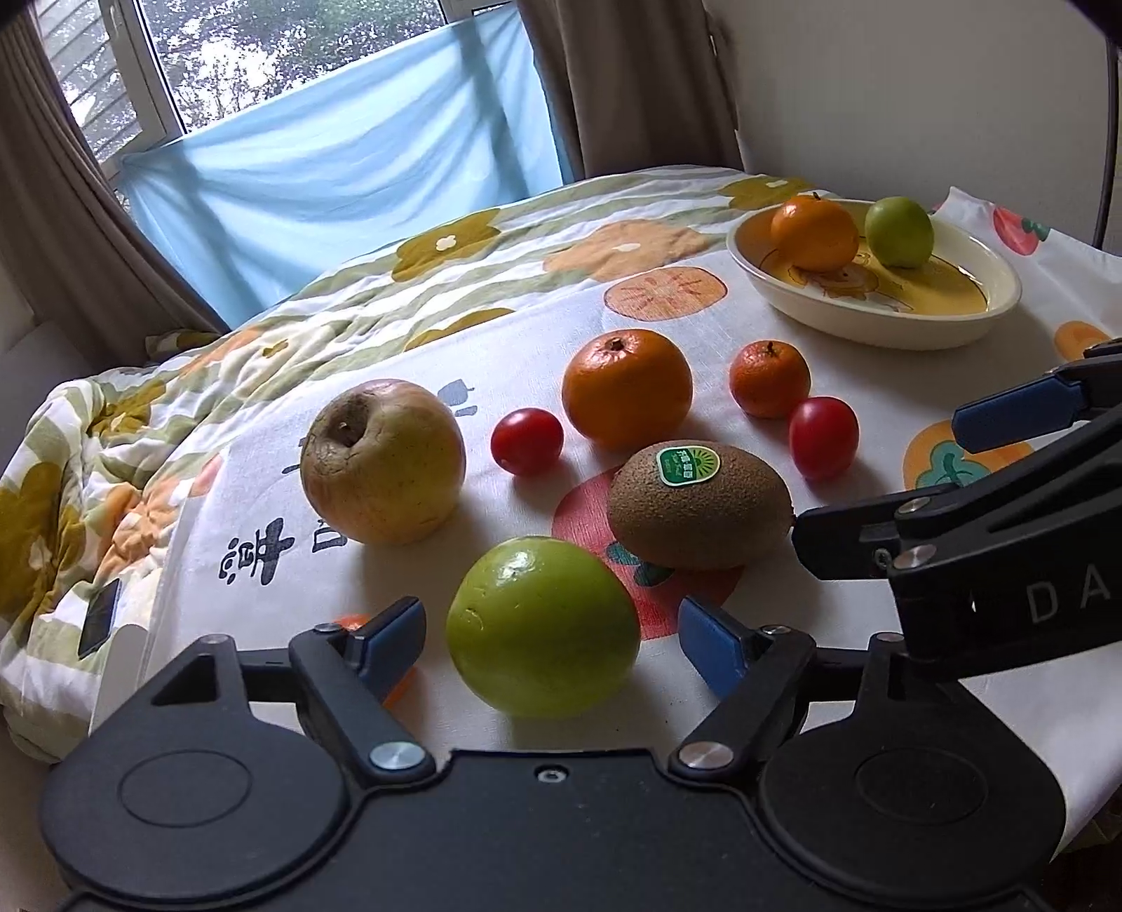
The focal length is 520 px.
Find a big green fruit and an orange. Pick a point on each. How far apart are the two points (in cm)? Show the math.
Big green fruit: at (543, 625), depth: about 12.3 cm
Orange: at (629, 384), depth: about 21.2 cm
Offset in the image plane: about 8.3 cm
Depth offset = 21.2 - 12.3 = 8.9 cm
Straight-line distance = sqrt(offset in the image plane^2 + depth offset^2) = sqrt(8.3^2 + 8.9^2) = 12.2 cm
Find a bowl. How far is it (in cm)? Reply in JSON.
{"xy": [948, 302], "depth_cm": 24.6}
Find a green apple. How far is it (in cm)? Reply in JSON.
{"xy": [897, 226], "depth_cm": 26.2}
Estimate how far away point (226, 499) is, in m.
0.296
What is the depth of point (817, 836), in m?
0.043
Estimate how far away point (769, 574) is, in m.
0.174
